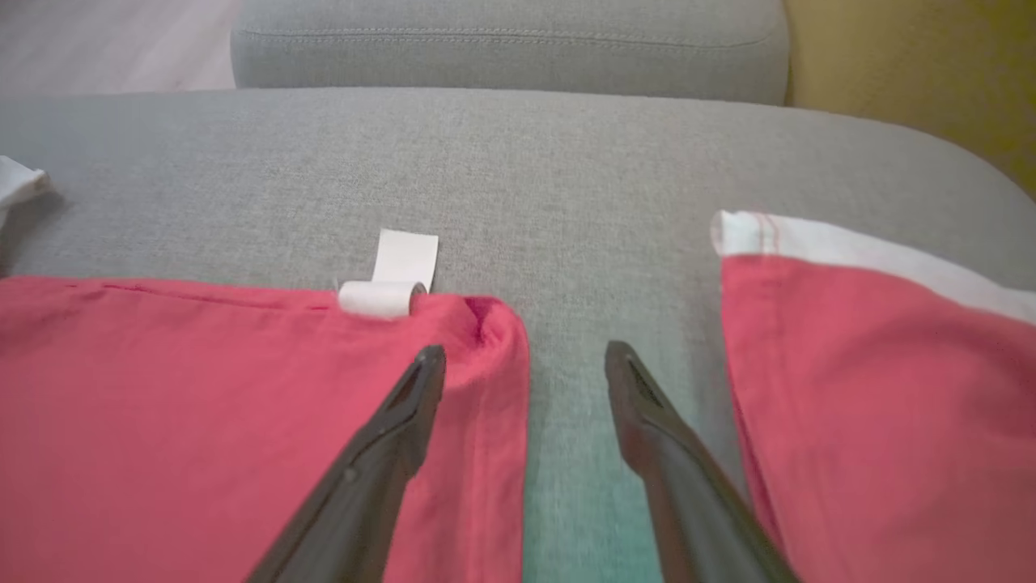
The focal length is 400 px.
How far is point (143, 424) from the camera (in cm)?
14.2
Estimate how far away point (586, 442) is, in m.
0.14
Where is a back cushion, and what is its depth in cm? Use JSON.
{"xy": [501, 40], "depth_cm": 33.2}
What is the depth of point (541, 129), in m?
0.22
